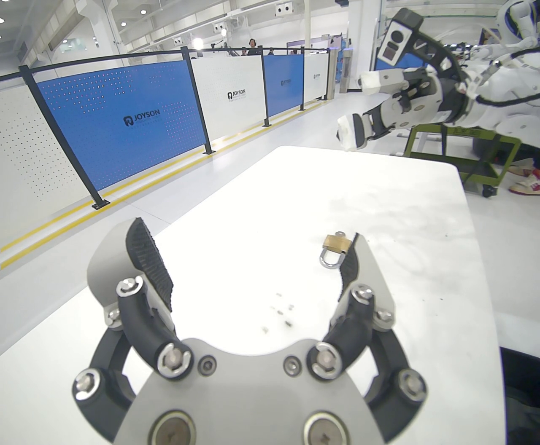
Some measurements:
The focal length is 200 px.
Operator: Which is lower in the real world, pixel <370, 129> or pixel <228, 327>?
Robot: pixel <228, 327>
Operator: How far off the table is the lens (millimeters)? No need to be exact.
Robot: 276
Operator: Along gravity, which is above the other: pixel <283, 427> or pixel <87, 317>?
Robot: pixel <283, 427>
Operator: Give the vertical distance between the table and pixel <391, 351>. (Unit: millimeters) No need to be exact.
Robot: 191
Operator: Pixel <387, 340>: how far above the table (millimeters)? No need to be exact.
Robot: 190
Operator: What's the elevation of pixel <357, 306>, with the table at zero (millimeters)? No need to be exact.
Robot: 200
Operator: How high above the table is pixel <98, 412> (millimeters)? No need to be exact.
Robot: 207
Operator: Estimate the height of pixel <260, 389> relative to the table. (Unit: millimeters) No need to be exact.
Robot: 210
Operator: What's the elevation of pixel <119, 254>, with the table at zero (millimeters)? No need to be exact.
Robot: 220
